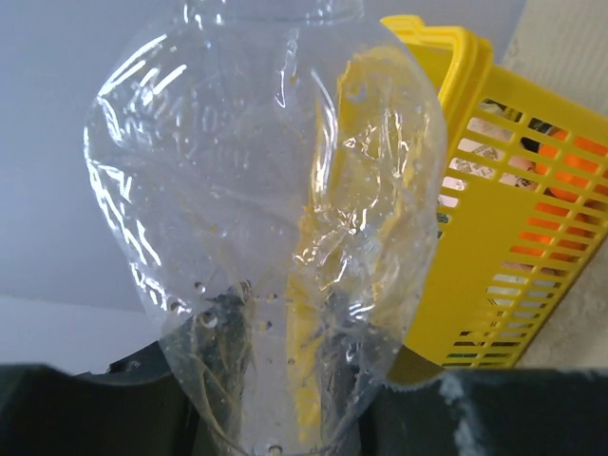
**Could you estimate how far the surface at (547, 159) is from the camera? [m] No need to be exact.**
Roughly 0.30 m.

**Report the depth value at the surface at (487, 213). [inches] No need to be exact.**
Roughly 12 in.

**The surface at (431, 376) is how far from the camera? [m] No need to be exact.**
Roughly 0.06 m.

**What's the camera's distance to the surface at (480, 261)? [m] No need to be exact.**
Roughly 0.34 m.

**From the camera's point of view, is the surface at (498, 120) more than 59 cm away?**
No.

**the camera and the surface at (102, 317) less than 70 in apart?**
Yes.

